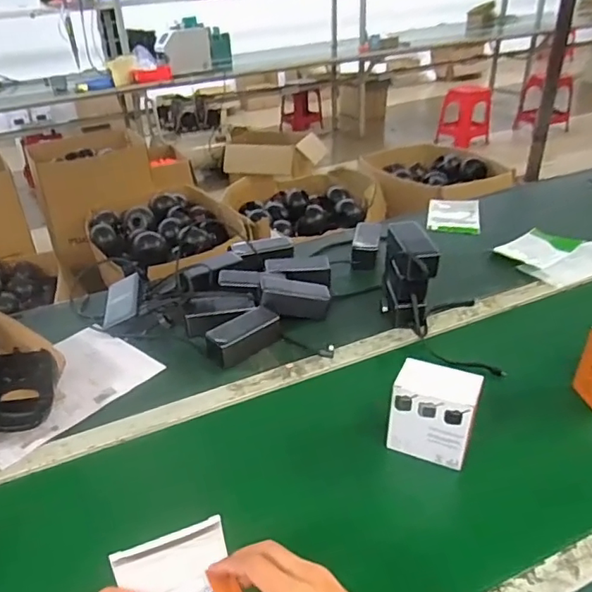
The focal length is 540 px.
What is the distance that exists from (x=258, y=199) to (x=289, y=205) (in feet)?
0.836

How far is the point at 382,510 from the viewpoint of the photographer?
74.9 centimetres

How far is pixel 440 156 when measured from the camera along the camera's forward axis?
250.1 centimetres

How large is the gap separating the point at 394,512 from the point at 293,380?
9.51 inches

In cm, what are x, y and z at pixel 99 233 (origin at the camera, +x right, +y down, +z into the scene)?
(-70.7, -22.2, 189.4)

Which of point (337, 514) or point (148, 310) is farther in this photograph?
point (148, 310)

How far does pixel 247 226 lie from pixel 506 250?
3.311 feet

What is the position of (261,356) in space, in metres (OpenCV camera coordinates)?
(-0.060, 0.103, 0.893)

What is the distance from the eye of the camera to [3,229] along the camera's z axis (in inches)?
84.51

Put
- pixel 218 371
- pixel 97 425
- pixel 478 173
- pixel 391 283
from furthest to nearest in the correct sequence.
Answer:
pixel 478 173, pixel 391 283, pixel 218 371, pixel 97 425

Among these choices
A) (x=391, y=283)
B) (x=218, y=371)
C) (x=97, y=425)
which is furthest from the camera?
(x=391, y=283)

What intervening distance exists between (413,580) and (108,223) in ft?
5.323

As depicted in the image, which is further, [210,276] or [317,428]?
[210,276]

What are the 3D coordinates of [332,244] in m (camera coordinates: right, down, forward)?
(0.075, -0.110, 1.194)

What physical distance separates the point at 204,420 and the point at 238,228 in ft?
4.145

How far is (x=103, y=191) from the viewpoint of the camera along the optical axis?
2313 mm

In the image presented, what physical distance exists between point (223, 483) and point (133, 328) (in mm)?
331

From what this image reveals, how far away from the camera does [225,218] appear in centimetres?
202.1

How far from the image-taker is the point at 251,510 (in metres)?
0.758

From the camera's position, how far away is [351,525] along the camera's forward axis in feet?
2.460

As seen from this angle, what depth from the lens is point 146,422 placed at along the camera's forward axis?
0.747 meters

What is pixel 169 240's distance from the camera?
72.61 inches

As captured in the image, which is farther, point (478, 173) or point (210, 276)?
point (478, 173)
